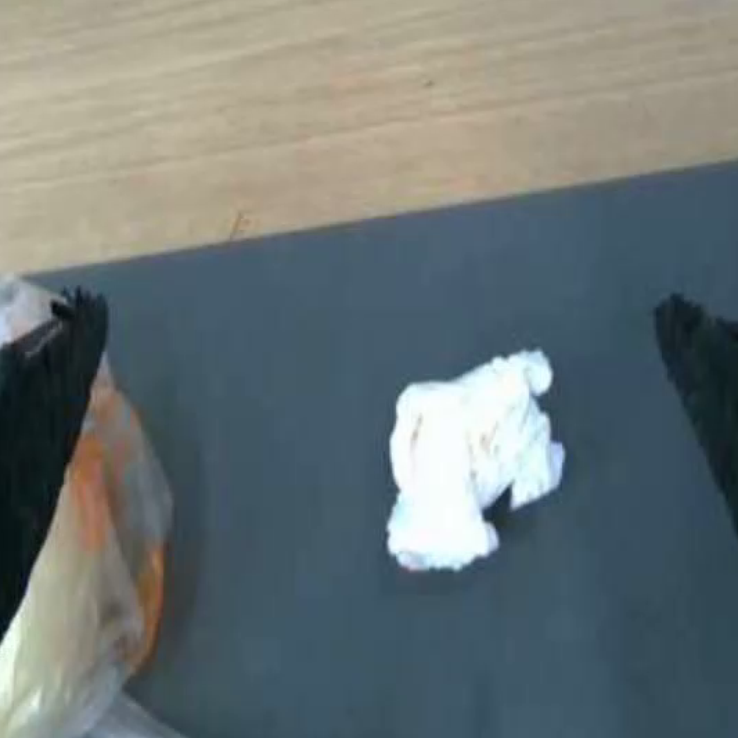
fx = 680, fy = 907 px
How broad is the tissue wad?
A. 0.089m B. 0.027m C. 0.015m D. 0.049m
D
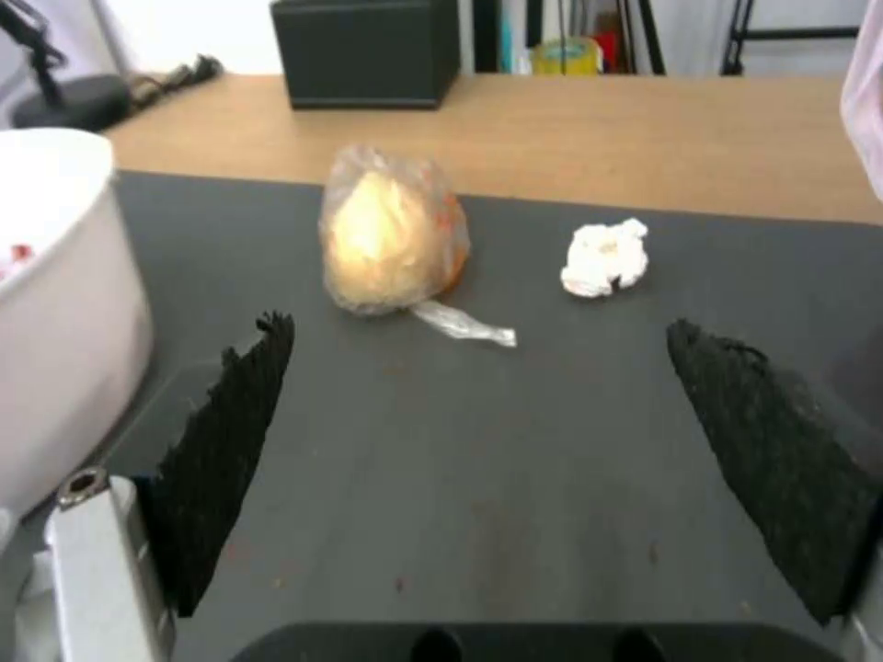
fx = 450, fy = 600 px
How broad is the small tissue wad?
A. 0.049m B. 0.013m C. 0.007m D. 0.025m
A
